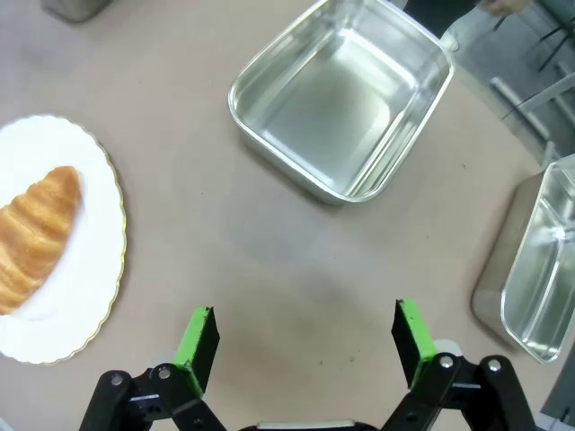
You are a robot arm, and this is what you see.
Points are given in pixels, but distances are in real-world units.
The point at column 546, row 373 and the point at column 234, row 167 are 43.5 cm apart.
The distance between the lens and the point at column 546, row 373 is 27.8 cm.
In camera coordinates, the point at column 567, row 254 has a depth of 28.3 cm.
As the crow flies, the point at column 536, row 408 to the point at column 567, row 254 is 19.8 cm.
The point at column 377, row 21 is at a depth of 25.6 cm.
